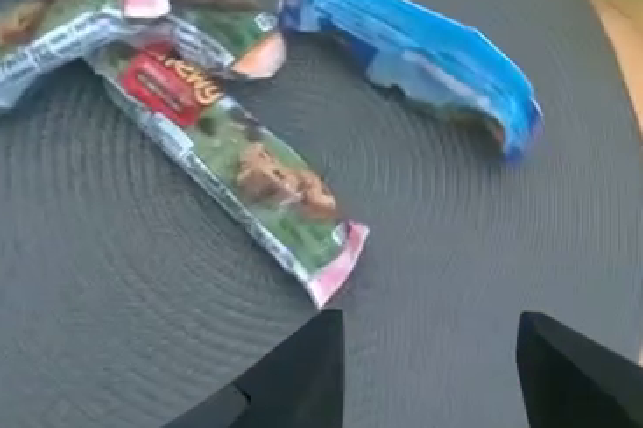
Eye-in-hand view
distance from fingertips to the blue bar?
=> 165 millimetres.
